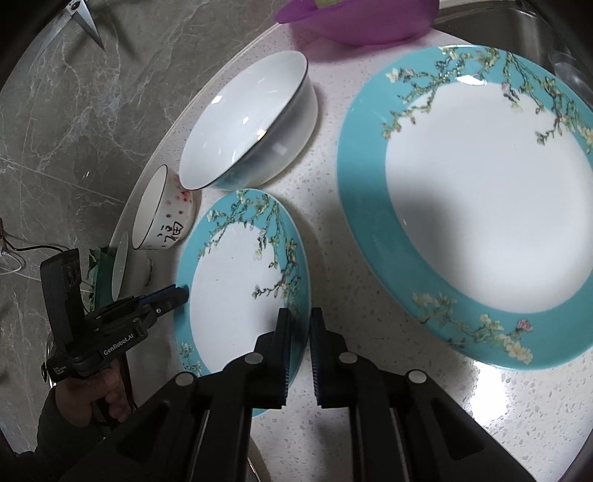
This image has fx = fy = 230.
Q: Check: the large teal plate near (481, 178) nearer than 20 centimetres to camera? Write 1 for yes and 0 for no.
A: 1
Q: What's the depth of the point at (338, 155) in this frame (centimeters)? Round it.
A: 10
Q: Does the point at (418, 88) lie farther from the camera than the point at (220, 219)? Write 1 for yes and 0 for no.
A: 0
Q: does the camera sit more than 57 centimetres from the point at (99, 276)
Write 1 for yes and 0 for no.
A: 0
